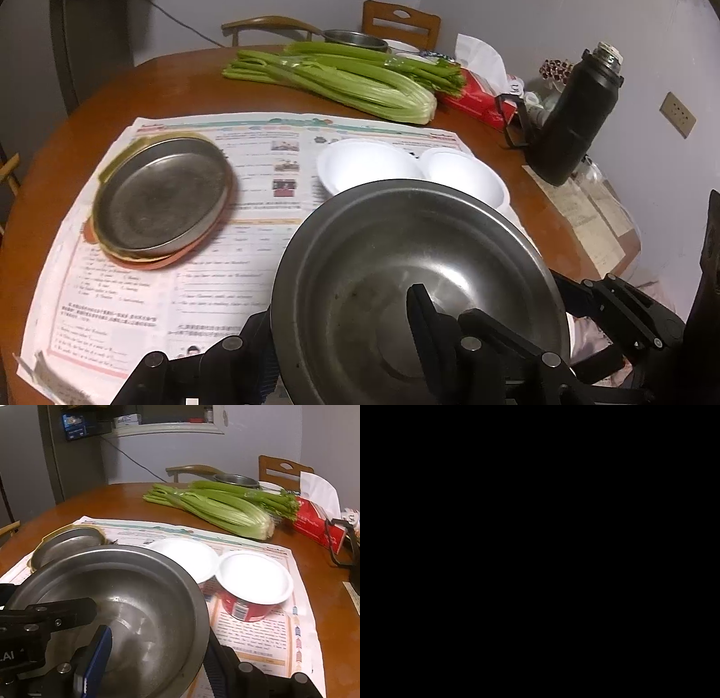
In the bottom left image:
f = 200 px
distance from camera to the steel plate at (67, 542)? No need to be exact. Say it as you would aloud.
Thirty-five centimetres.
distance from camera to the steel bowl at (138, 591)? No need to be exact. Say it as you would aloud.
Fifteen centimetres.
distance from camera to point (88, 620)? No need to be exact. Say it as you would aloud.
Twelve centimetres.
